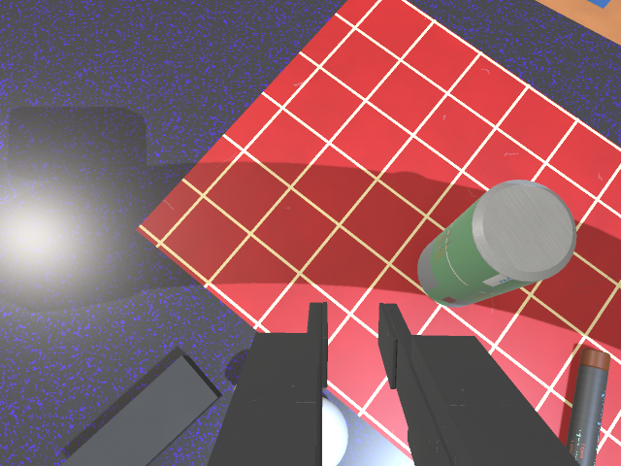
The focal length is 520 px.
What is the two-direction offset between the gripper axis and the can @ (499, 245)? 7.7 centimetres to the right / 0.8 centimetres up
How far off are the gripper fingertips from the block @ (150, 418)? 23.0 centimetres
How far must I translate sideways so my jaws align with the marker @ (588, 406)? 17.0 centimetres to the right
Looking at the image, how far left or right of the fingertips is the spot at (606, 193)? 21.2 centimetres to the right
